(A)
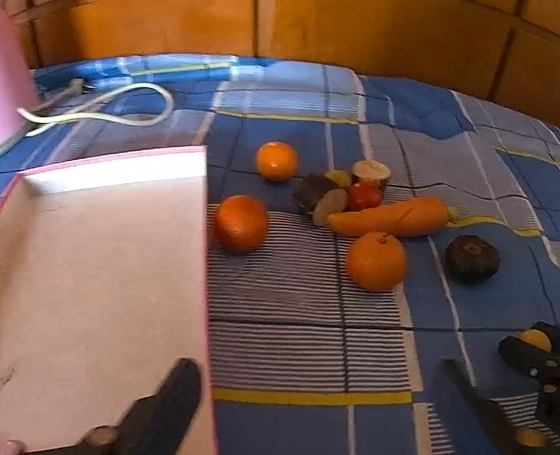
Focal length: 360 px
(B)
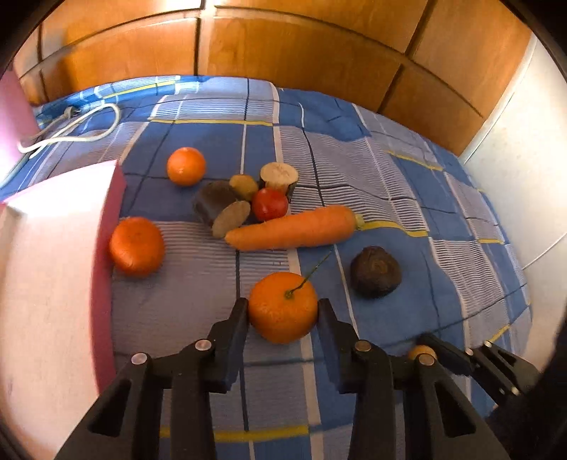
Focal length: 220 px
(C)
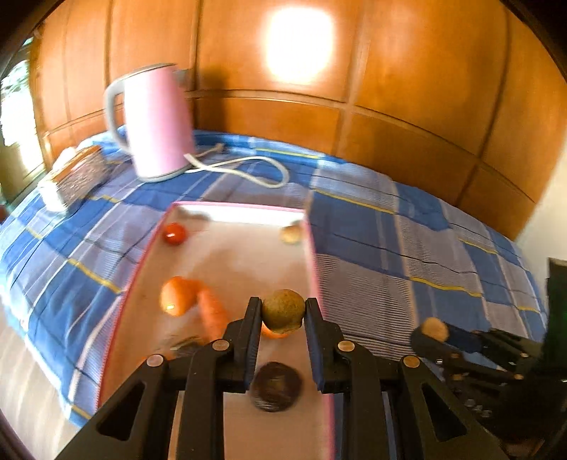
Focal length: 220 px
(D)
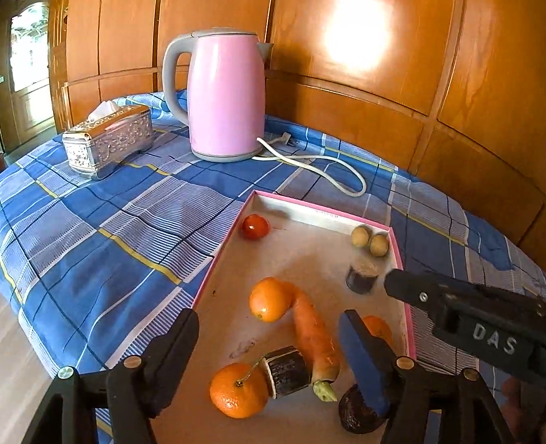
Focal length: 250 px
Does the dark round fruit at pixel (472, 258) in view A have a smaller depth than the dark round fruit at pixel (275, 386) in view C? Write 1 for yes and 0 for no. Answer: 0
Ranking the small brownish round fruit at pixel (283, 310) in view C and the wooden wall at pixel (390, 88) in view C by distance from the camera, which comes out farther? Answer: the wooden wall
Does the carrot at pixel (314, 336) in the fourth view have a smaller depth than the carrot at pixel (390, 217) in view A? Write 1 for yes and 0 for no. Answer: 1
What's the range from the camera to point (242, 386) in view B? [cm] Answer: 10.7cm
